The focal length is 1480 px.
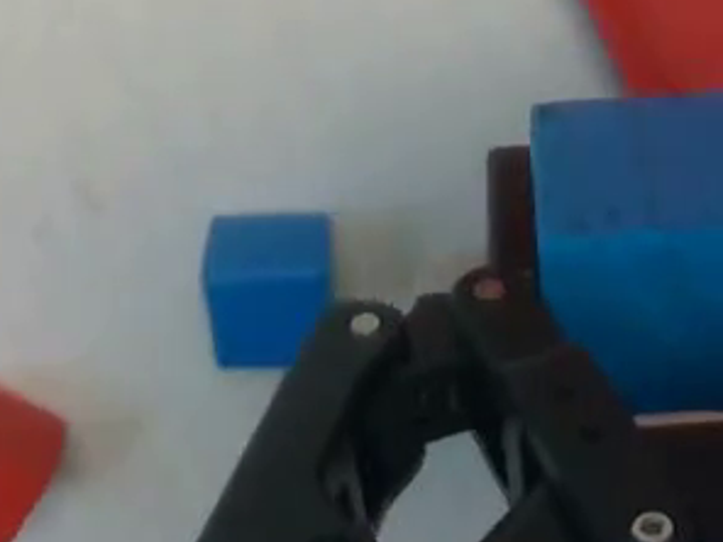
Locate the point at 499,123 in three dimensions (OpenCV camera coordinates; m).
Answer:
(0.034, -0.037, 0.371)

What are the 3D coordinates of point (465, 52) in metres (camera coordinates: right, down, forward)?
(0.025, -0.052, 0.362)

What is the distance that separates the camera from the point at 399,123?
0.37 meters

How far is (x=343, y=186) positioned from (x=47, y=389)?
102mm

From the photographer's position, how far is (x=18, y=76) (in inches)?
14.51

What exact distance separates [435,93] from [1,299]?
0.13 m

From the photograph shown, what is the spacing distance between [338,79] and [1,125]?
0.271 feet

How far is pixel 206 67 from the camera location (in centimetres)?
36.6

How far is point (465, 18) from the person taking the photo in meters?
0.36

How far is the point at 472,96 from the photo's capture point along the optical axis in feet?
1.21

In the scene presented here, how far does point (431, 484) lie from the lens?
1.398ft

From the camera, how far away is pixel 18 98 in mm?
371

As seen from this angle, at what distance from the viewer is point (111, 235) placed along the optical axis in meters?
0.39

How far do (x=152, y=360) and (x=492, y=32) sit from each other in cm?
12.8

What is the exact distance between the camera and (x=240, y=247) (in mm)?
371

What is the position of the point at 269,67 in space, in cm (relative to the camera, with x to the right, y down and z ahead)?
(-2.2, -4.9, 36.6)
